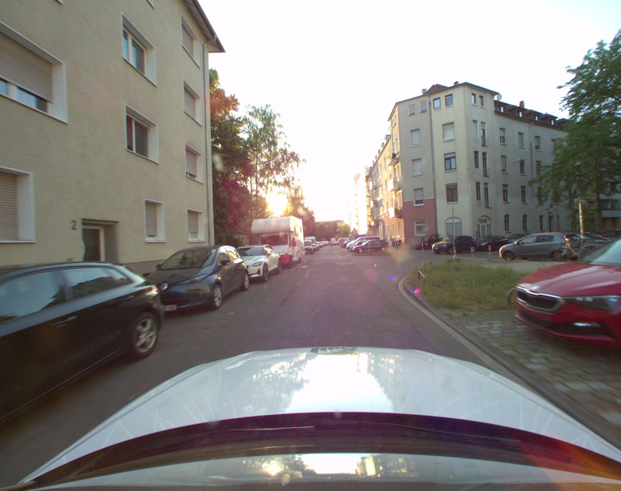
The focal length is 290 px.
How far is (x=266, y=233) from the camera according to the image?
17.1m

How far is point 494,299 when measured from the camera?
6.23 m

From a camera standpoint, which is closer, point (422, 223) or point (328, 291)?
point (328, 291)

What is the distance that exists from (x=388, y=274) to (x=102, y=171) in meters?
10.7

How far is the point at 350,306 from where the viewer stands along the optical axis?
666cm

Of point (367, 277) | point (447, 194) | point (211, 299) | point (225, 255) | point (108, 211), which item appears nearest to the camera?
point (211, 299)

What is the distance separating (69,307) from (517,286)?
5.84 m

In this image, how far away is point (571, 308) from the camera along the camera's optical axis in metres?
3.29

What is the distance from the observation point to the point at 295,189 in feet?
102

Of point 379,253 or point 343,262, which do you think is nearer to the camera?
point 343,262

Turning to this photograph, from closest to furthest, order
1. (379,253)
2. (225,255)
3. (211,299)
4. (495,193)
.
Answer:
(211,299)
(225,255)
(379,253)
(495,193)

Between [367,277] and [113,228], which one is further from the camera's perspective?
[367,277]

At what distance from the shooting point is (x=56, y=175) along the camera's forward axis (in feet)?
25.1

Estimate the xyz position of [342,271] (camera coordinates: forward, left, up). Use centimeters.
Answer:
(1420, -167, -127)

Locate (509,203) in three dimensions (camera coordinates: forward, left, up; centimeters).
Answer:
(3221, -2372, 493)

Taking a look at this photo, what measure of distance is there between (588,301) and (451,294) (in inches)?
137

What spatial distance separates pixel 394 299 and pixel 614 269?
431 centimetres

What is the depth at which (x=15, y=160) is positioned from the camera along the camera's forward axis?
6722 millimetres

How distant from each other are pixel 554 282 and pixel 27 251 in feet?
33.6

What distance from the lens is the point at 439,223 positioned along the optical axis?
103 ft

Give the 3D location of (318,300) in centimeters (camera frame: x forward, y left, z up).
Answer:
(740, -23, -139)

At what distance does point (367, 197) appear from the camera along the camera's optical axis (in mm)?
59314

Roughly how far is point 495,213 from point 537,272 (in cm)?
3208
